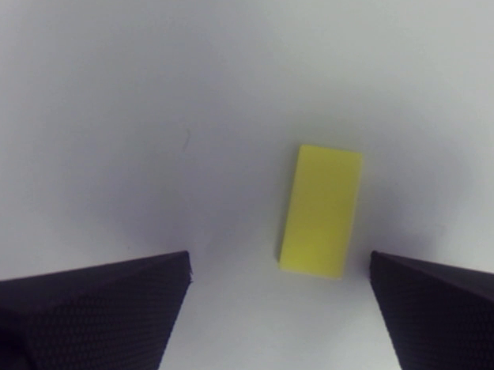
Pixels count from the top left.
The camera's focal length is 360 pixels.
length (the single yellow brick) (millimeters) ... 42
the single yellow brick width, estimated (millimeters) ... 22
